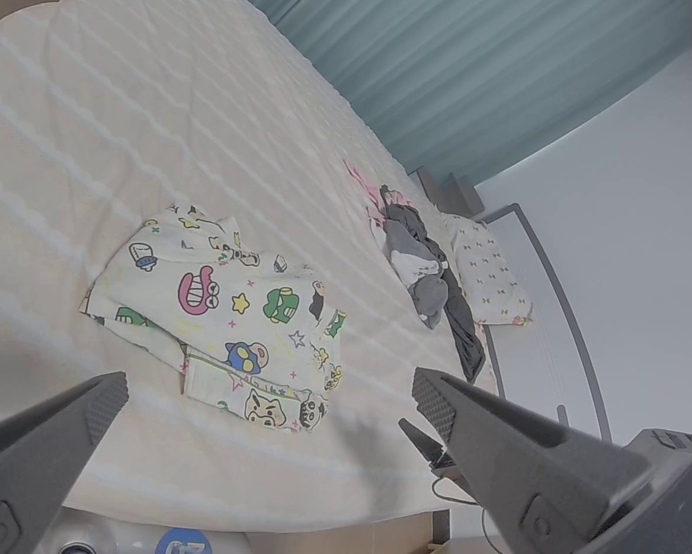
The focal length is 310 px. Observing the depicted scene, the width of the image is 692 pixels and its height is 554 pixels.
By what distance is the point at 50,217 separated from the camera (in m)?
0.192

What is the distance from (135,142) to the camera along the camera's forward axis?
300 millimetres

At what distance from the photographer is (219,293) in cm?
28.6

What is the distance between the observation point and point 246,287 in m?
0.316

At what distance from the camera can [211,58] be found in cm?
51.2

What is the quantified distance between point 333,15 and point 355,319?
4.557 ft

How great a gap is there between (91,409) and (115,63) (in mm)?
499

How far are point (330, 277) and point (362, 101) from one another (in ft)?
4.480

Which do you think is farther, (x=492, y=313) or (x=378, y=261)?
(x=492, y=313)

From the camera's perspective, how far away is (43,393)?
0.157 metres

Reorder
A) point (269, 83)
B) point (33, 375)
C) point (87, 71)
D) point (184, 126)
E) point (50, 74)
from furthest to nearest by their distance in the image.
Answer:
point (269, 83)
point (184, 126)
point (87, 71)
point (50, 74)
point (33, 375)

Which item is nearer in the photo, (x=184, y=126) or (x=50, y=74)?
(x=50, y=74)

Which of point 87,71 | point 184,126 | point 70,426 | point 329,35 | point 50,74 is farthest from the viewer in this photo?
point 329,35

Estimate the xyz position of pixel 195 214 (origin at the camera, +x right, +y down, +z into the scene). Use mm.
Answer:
(-175, -70, 324)

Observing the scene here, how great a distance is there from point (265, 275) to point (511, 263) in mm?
1731

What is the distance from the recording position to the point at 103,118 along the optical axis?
0.265 meters

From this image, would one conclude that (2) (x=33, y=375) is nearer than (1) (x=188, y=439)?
Yes

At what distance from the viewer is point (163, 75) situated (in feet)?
1.230

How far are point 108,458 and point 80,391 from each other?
20.7 centimetres

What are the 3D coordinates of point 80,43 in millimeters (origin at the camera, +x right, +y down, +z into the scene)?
(-366, -330, 247)

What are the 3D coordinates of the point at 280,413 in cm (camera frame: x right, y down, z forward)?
(-6.6, 15.3, 32.7)

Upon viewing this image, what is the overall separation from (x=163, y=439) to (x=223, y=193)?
1.071 ft

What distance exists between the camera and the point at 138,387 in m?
0.228
